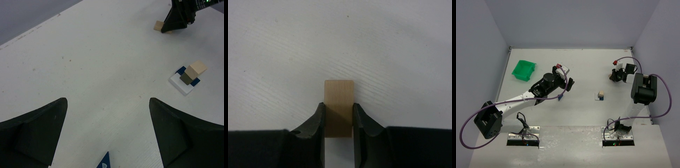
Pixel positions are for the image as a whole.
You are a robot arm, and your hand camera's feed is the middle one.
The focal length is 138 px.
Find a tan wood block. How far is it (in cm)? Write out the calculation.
Location: (339, 92)
Endpoints: (339, 80), (339, 137)
Apparent span = 137 − 80 = 57 px
True span ≈ 5.6 cm
Depth = focal length × true span ÷ apparent span = 138 × 5.6 ÷ 57 = 13.6 cm
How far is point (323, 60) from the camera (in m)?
0.153
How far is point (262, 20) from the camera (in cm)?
15.5
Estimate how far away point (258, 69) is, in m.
0.155
